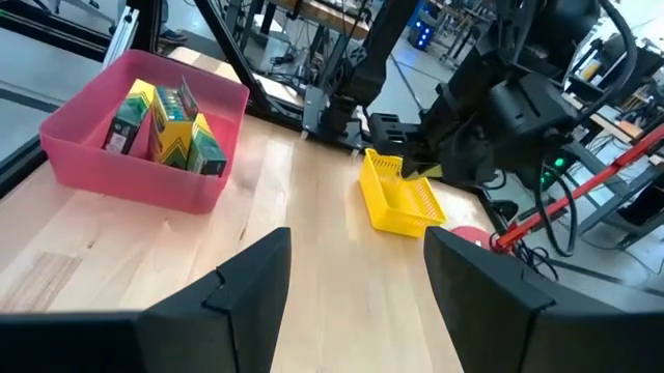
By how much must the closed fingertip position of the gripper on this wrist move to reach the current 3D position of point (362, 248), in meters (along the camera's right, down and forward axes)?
(0.035, 0.070, 0.361)

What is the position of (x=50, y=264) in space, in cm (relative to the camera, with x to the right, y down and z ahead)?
(-24.7, 7.1, 29.5)

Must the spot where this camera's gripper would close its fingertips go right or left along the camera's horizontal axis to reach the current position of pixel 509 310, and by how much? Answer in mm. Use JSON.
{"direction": "right", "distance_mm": 24}

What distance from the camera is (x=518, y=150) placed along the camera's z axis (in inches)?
11.74

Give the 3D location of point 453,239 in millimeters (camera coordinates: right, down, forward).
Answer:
(34, 15, 93)

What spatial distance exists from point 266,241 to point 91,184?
0.356 m

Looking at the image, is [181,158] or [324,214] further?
[324,214]

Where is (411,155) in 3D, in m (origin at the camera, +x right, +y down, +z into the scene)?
(0.100, -0.035, 0.415)

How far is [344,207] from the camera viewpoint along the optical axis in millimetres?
523

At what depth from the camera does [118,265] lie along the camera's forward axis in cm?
31.7

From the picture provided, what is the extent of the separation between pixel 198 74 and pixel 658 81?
4151mm

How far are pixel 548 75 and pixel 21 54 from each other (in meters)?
2.332

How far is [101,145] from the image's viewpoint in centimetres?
41.6

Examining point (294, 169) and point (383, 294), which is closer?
point (383, 294)

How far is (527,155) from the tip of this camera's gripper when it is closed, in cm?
25.9

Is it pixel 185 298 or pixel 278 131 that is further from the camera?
pixel 278 131

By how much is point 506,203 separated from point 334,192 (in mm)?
408

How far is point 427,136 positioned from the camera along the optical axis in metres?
0.398

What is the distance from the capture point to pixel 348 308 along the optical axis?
1.266ft

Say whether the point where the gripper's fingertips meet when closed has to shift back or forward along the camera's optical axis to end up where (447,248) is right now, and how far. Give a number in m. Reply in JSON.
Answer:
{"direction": "back", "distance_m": 0.020}

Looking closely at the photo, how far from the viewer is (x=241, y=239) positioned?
39.8 centimetres

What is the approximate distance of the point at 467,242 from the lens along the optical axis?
0.092m

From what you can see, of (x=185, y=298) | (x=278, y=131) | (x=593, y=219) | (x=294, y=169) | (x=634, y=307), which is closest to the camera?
(x=185, y=298)

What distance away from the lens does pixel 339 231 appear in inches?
18.81

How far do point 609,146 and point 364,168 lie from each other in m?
4.084

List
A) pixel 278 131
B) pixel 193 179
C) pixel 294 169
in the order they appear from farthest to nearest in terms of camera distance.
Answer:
1. pixel 278 131
2. pixel 294 169
3. pixel 193 179

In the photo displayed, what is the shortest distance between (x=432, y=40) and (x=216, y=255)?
5.830 meters
